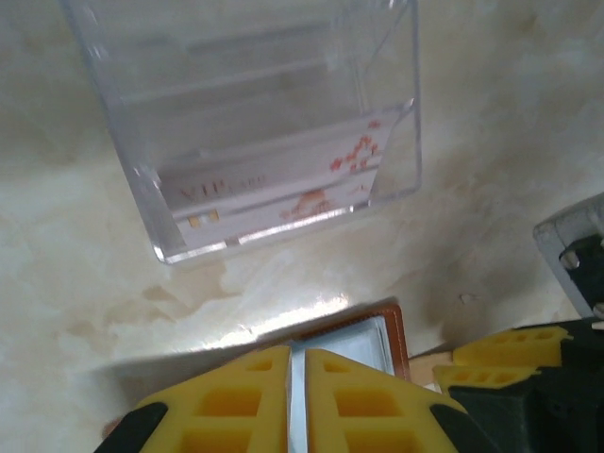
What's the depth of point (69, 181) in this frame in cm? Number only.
15.4

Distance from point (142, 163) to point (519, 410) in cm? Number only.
18.2

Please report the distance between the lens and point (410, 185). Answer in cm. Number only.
19.6

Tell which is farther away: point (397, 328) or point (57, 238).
point (397, 328)

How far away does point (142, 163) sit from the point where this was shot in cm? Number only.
16.0

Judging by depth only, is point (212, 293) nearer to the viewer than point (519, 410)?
No

